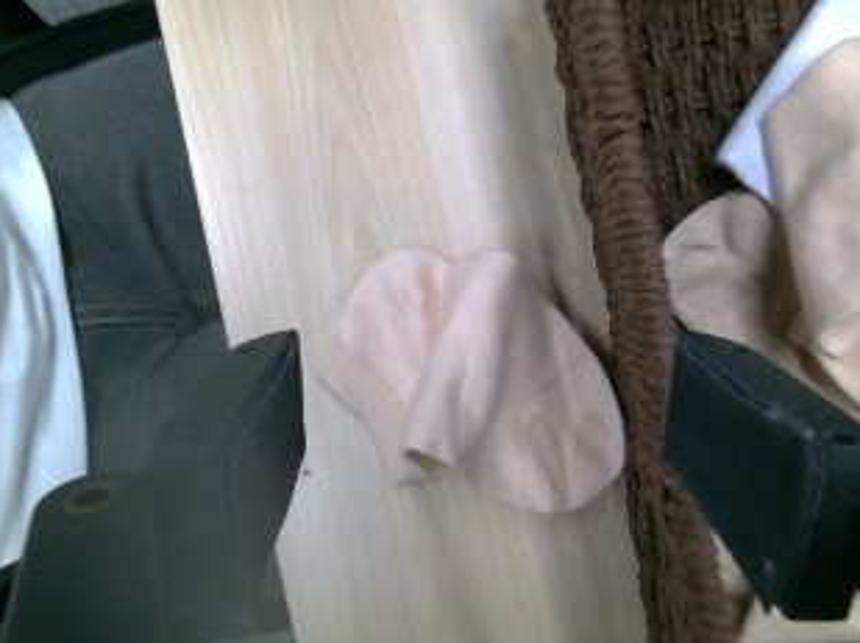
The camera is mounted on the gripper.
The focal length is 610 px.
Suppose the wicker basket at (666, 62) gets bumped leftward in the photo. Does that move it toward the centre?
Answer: yes
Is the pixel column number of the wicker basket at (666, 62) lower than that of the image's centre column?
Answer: no
